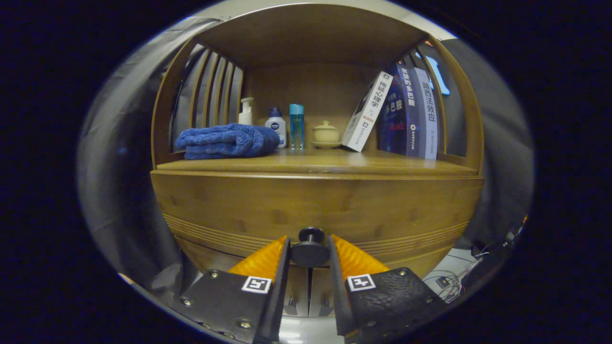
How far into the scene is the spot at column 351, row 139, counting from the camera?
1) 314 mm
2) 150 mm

1

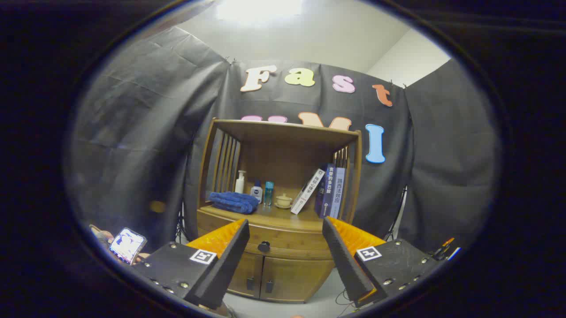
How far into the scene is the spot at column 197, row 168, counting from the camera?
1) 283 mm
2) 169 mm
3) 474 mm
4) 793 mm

4

